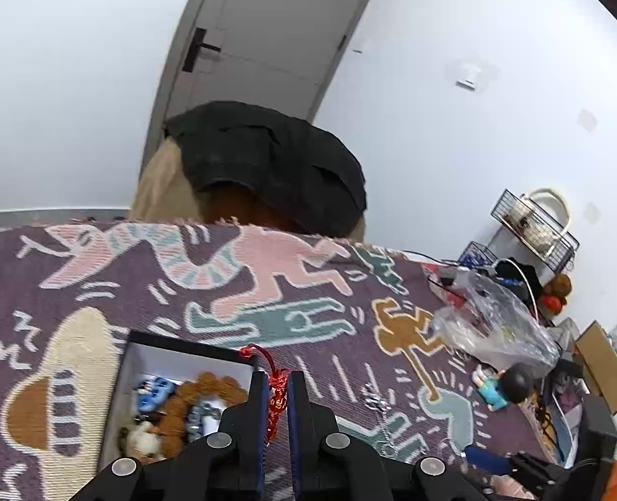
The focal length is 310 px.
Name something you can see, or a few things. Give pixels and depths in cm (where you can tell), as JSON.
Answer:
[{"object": "brown bead bracelet", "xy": [192, 397]}, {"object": "red cord bracelet", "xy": [276, 403]}, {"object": "box", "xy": [122, 393], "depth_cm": 16.8}, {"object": "grey door", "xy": [272, 27]}]

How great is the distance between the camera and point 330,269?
497 millimetres

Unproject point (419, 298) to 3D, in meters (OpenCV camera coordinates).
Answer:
(0.212, 0.084, 0.557)

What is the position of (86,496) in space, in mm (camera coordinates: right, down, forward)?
(-47, 50, 36)

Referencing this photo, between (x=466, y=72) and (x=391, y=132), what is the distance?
44.8 cm

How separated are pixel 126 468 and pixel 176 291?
292 mm

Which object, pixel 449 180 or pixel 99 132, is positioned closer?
pixel 449 180

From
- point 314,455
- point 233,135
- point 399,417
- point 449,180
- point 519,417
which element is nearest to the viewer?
point 314,455

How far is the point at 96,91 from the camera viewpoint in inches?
40.77

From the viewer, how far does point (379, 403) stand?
1.003ft

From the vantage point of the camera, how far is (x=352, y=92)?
1.45m

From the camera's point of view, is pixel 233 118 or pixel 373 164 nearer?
pixel 233 118

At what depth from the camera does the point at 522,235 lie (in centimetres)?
71.5

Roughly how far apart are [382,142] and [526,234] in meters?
0.78

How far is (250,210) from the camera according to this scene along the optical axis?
25.72 inches

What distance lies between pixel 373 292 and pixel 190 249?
293 mm

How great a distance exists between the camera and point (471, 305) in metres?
0.51

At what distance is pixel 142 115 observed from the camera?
124.2cm
